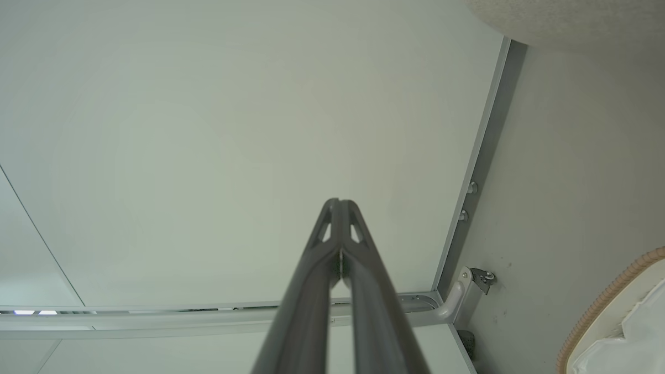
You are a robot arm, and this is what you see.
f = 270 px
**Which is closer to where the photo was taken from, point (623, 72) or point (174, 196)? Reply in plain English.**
Of point (623, 72) and point (174, 196), the lower depth value goes to point (623, 72).

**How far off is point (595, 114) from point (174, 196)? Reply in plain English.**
The vector from point (174, 196) to point (595, 114) has a length of 88.2 centimeters.

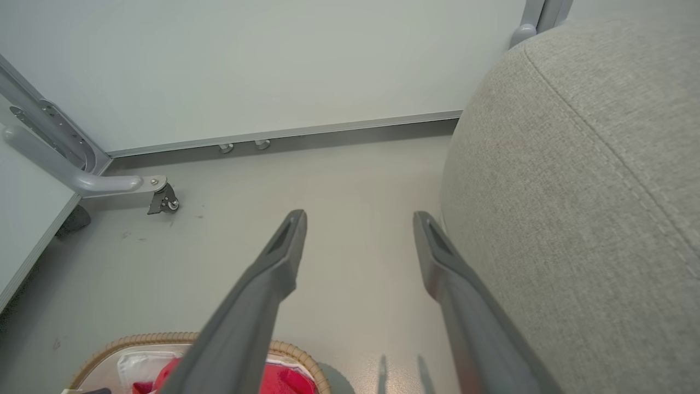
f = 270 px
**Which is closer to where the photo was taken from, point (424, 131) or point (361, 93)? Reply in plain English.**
Of point (424, 131) and point (361, 93), the lower depth value goes to point (361, 93).

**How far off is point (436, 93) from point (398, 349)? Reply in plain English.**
The vector from point (398, 349) to point (436, 93) has a length of 46.0 centimeters.

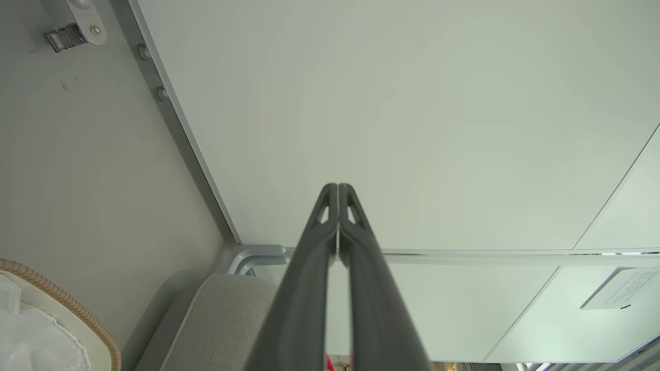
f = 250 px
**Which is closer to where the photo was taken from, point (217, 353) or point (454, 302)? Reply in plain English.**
Of point (217, 353) and point (454, 302), the lower depth value goes to point (217, 353).

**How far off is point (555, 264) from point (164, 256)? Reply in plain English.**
The vector from point (164, 256) to point (555, 264) has a length of 111.8 centimeters.

